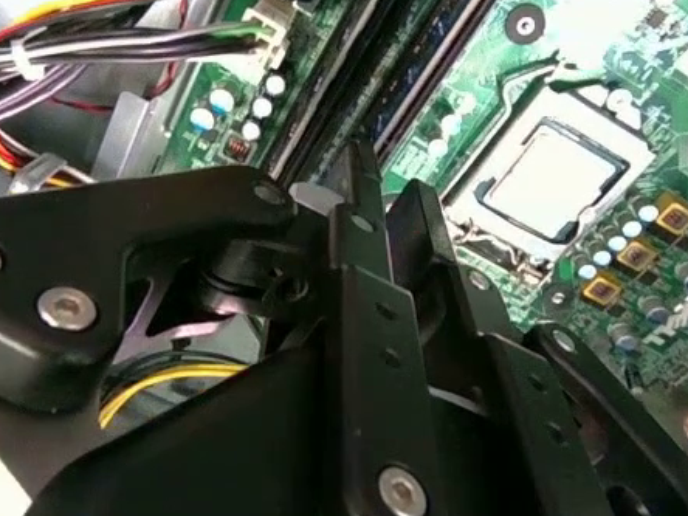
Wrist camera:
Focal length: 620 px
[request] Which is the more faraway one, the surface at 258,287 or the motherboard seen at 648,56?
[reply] the motherboard seen at 648,56
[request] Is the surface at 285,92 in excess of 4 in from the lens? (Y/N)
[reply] Y
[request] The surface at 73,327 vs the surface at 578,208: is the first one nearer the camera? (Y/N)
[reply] Y
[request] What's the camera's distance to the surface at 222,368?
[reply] 9.1 in
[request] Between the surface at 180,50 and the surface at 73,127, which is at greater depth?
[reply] the surface at 73,127
